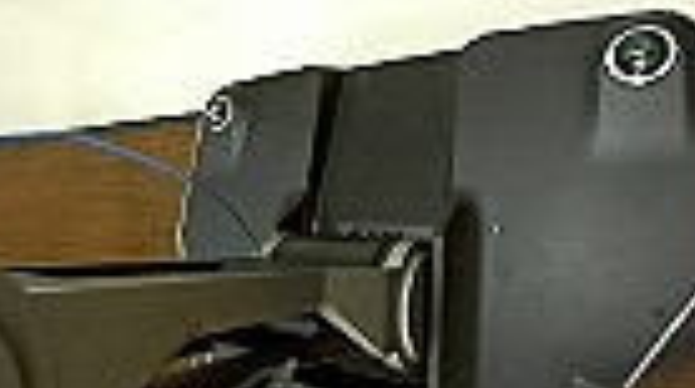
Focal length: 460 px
How far does the camera sit from the point at (x=380, y=178)? Round it.
Around 57 cm.

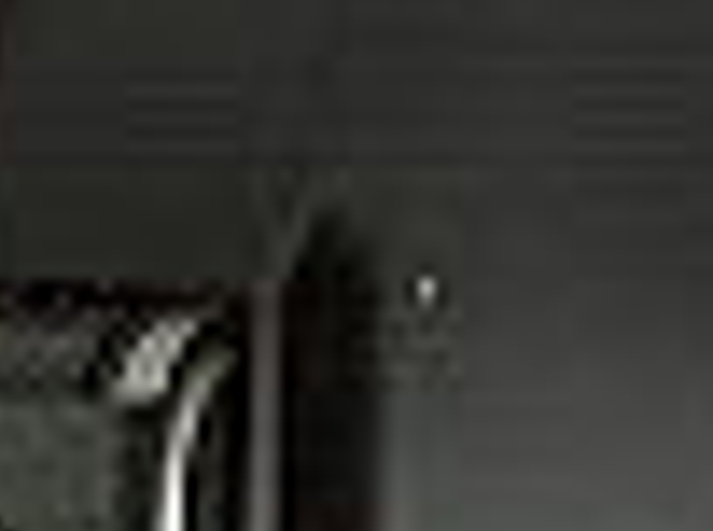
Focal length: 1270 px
How far does the camera sit from the point at (x=62, y=230)? Round it.
Around 55 cm.

